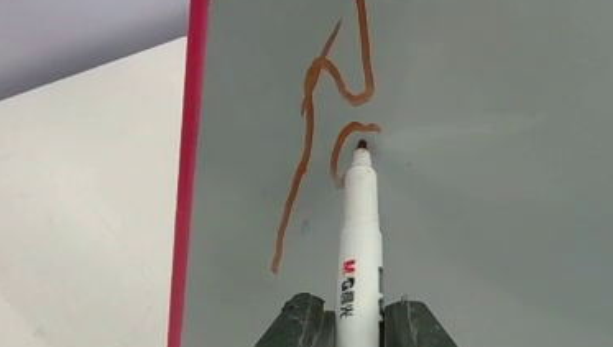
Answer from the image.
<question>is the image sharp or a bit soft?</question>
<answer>It's a bit soft and low-res, but the main shapes are still clear.</answer>
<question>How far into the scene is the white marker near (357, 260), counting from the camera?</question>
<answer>0.144 m</answer>
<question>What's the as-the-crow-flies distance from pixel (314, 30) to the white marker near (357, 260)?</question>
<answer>0.059 m</answer>
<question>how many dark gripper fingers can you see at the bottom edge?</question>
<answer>two</answer>
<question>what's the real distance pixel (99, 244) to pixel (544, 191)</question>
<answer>0.322 m</answer>
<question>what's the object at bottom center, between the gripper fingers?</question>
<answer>a white marker pen</answer>
